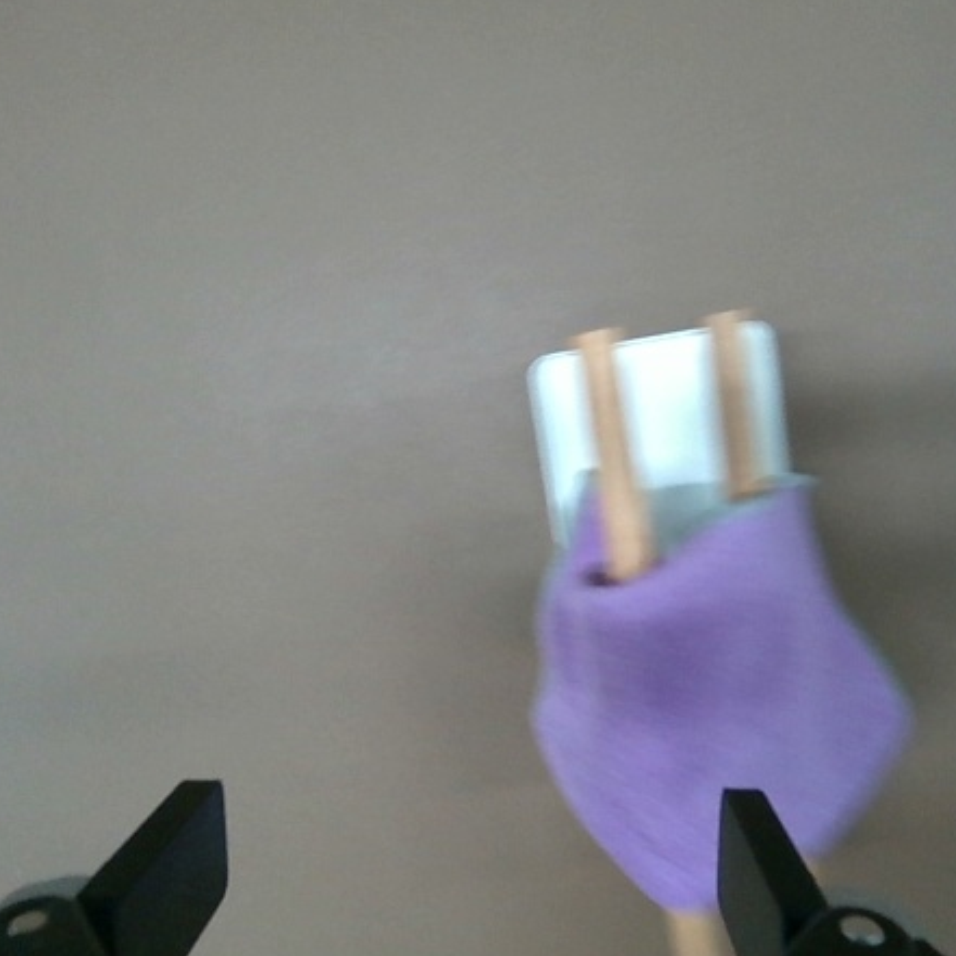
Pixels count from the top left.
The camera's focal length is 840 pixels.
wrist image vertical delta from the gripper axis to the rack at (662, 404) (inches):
up 3.7
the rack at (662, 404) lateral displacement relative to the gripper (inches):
right 2.8
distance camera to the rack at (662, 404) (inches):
15.2
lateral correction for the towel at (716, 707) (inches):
right 2.9
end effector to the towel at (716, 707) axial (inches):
4.5
